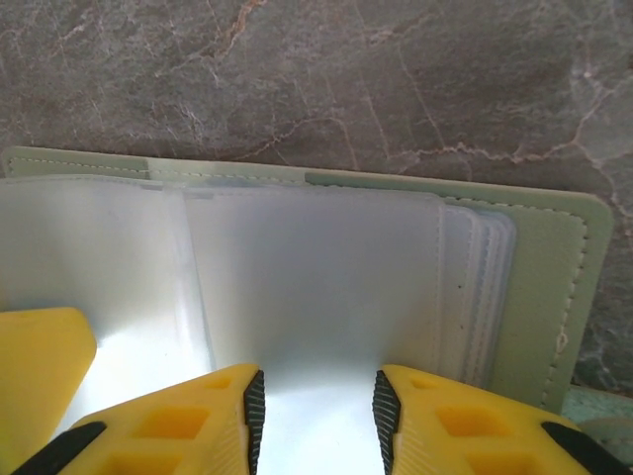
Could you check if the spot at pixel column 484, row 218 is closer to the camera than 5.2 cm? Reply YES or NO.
NO
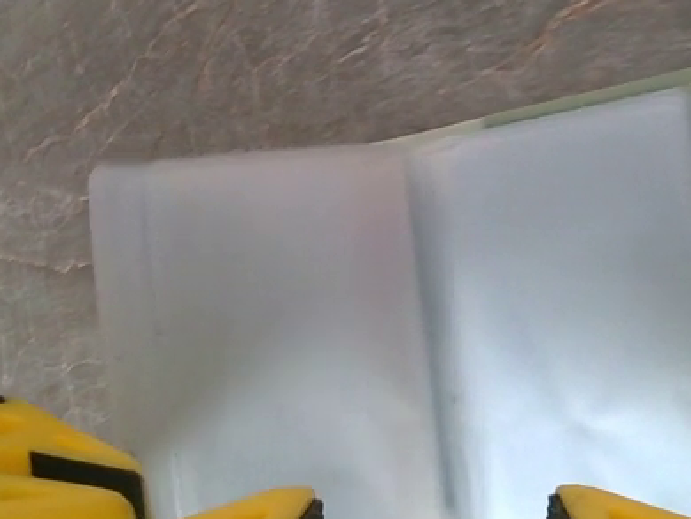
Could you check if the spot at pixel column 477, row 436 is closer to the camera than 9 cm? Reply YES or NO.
NO
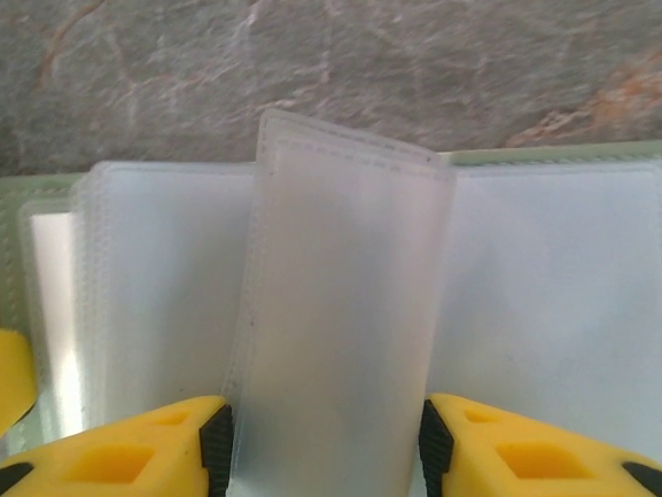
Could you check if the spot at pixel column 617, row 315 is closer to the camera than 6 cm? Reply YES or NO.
NO
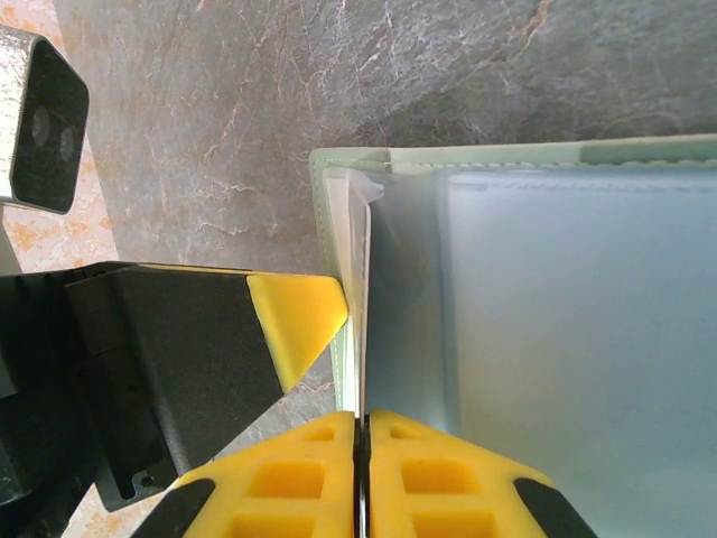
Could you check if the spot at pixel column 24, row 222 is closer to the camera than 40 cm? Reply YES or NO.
NO
